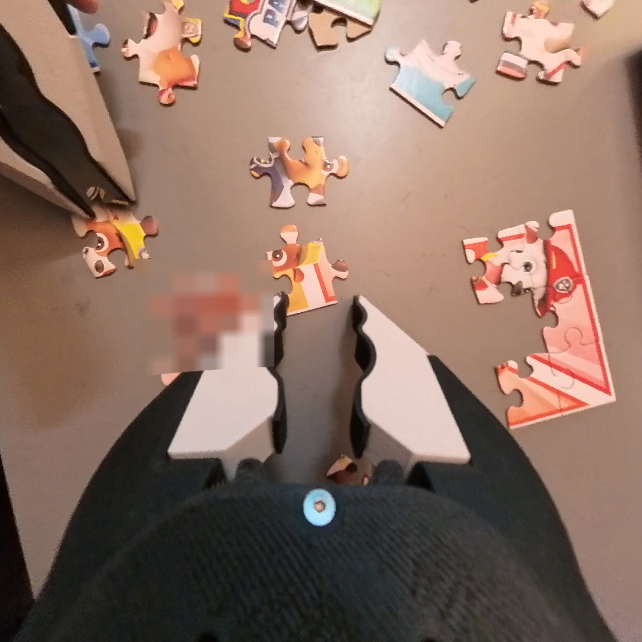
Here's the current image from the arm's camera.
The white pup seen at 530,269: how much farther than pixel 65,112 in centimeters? Roughly 4.4 cm farther from the camera.
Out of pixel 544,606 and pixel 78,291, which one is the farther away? I'd go with pixel 78,291.
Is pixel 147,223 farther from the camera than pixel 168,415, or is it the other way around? My answer is pixel 147,223.
